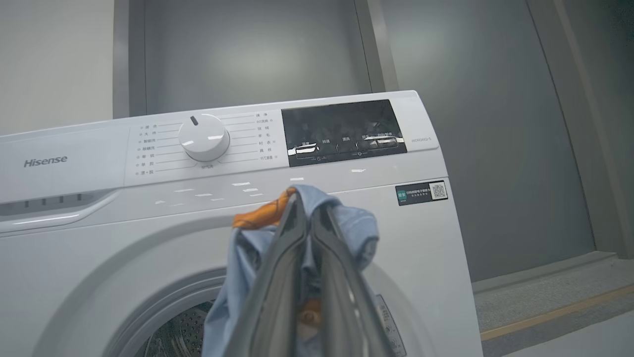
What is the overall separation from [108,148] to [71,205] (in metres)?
0.07

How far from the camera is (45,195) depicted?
24.4 centimetres

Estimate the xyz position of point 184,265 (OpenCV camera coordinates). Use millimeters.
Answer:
(-151, 105, 275)

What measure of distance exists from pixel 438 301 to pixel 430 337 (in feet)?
0.14

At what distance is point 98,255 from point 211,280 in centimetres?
12.3

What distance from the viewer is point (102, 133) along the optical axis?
26.0cm

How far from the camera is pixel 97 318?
260mm

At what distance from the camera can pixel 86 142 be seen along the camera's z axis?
258mm

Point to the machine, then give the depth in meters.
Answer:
[60, 222], 0.247 meters

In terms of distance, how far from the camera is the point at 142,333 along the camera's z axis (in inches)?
10.34

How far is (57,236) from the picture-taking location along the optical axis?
0.25m

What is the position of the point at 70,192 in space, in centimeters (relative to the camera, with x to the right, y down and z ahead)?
(-26.5, 2.1, 24.9)

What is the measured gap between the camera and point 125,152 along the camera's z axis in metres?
0.26

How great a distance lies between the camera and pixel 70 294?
0.25 meters

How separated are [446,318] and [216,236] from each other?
28.1 centimetres

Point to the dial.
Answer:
(203, 138)
